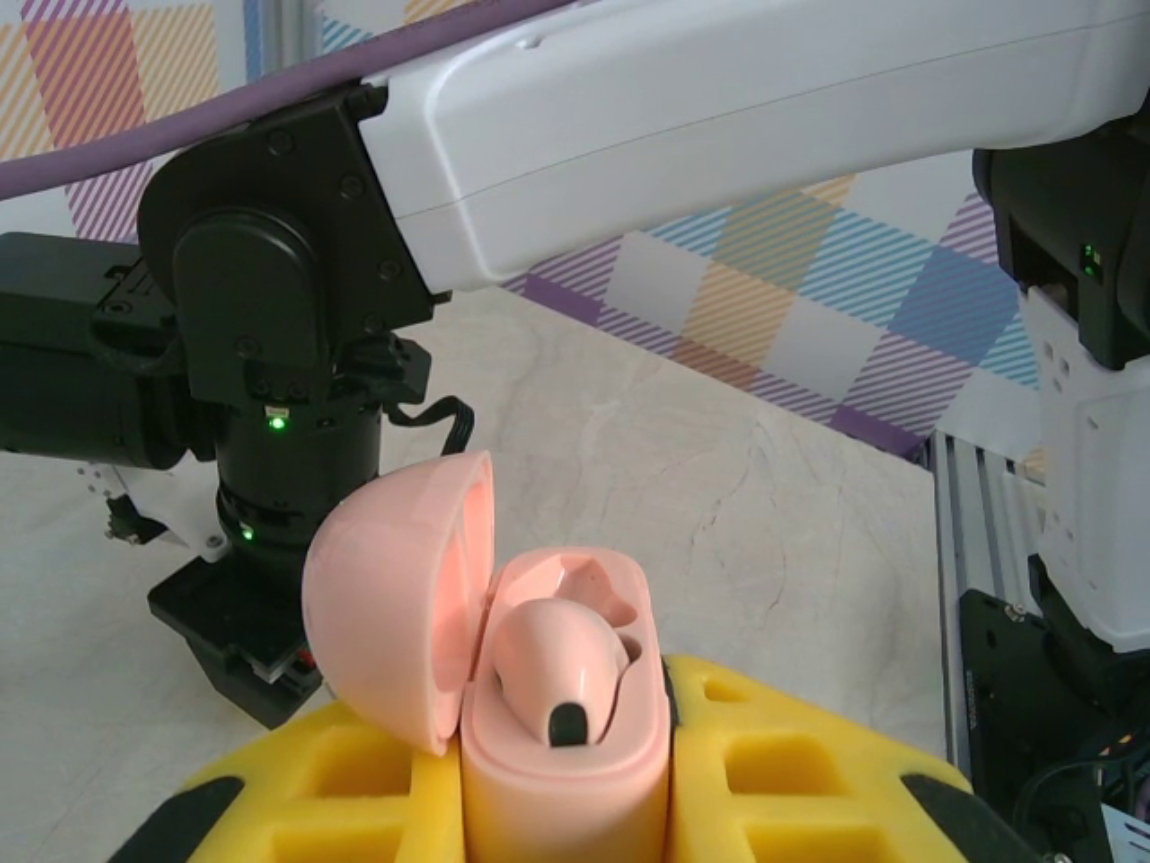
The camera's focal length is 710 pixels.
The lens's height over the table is 34.9 cm.
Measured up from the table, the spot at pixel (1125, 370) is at 26.5 cm.
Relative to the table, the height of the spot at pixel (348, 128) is 28.8 cm.
